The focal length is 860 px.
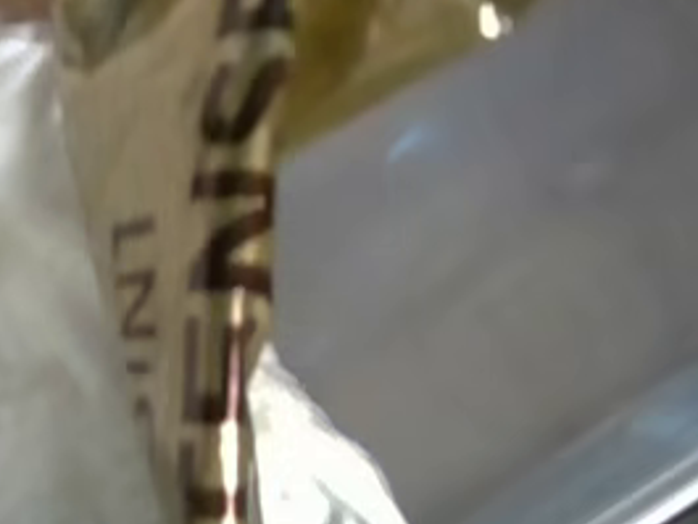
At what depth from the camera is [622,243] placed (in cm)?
33.4

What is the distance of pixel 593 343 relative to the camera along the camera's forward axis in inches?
12.80

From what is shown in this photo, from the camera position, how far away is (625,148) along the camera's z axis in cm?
34.3

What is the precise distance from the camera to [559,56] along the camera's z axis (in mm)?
352

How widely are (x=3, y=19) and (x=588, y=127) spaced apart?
24.2 cm

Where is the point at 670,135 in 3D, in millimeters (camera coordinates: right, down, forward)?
(117, -46, 343)

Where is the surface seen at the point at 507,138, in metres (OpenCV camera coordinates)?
(0.058, -0.047, 0.342)

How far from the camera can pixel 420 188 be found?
0.333m

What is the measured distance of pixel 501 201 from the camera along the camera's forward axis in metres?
0.335

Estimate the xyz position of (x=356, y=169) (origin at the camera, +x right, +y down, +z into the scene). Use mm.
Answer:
(2, -35, 334)

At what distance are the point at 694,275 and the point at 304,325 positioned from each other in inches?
5.60

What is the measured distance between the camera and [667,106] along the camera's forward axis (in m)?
0.347

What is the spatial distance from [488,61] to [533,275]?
86mm

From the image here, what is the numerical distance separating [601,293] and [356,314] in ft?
0.290

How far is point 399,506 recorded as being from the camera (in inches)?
12.27

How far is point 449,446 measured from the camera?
31.5 centimetres
